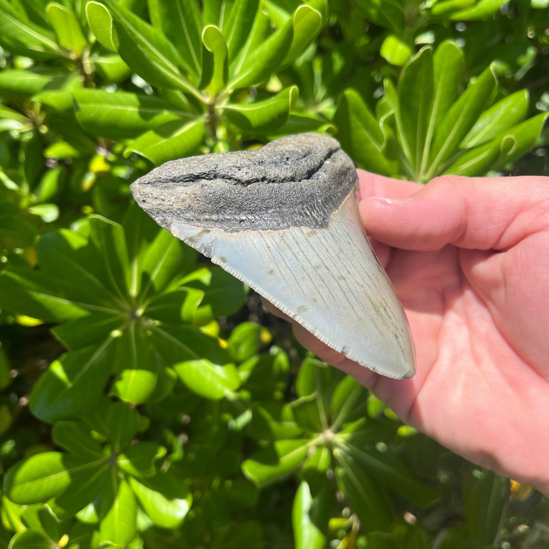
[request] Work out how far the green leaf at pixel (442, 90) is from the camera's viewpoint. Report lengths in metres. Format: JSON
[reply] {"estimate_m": 0.268}
